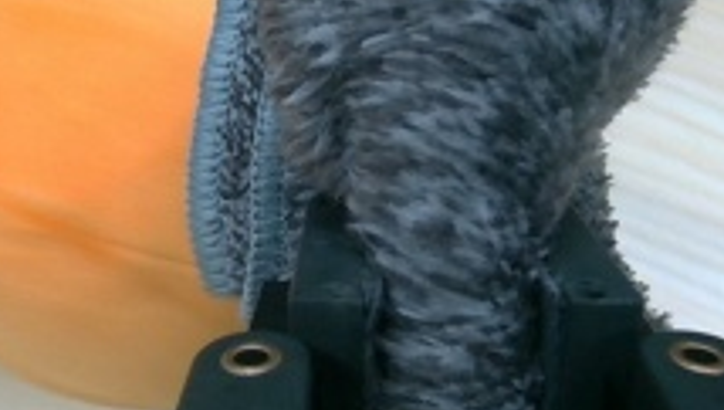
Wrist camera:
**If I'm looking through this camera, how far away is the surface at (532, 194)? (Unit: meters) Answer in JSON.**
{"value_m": 0.079}

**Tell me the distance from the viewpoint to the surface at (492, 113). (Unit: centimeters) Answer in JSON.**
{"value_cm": 7.5}

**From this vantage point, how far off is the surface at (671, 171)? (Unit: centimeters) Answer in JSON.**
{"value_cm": 24.6}

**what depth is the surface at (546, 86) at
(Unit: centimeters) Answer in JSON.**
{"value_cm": 7.5}

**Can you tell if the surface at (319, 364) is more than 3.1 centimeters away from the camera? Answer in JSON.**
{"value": true}

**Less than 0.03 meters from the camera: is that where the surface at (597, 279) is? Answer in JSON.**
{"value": false}

